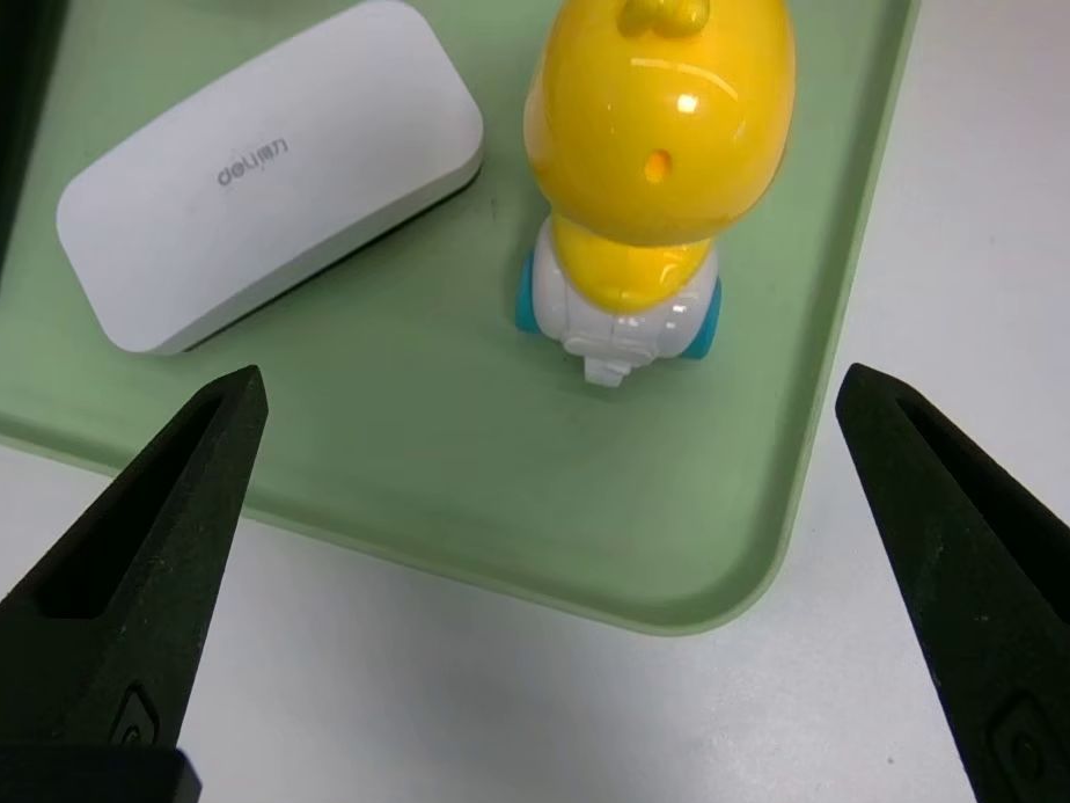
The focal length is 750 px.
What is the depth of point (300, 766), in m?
0.23
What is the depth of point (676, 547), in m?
0.22
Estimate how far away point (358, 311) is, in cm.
24.2
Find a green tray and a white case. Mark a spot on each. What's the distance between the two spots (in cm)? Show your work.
Green tray: at (584, 496), depth: about 22.9 cm
White case: at (325, 140), depth: about 21.5 cm
Gap across the image: about 12.8 cm
Depth gap = 22.9 - 21.5 = 1.4 cm
Distance = sqrt(gap across the image^2 + depth gap^2) = sqrt(12.8^2 + 1.4^2) = 12.9 cm
